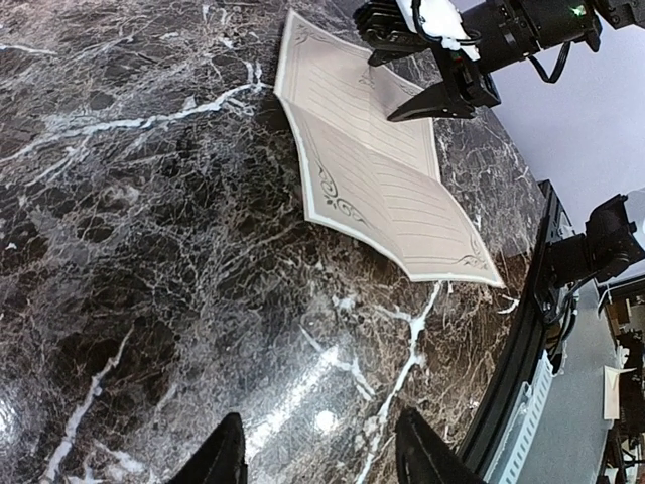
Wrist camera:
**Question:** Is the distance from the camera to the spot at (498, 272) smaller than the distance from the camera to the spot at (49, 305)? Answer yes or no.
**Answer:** No

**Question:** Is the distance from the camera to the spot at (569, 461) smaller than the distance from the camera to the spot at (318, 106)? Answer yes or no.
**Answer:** No

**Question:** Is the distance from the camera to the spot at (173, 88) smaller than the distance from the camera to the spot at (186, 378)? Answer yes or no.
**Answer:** No

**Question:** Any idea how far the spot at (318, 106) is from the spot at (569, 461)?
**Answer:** 58.4 centimeters

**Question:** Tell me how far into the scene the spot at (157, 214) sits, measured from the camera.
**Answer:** 17.6 centimeters

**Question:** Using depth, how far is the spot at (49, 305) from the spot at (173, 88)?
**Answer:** 15.4 centimeters

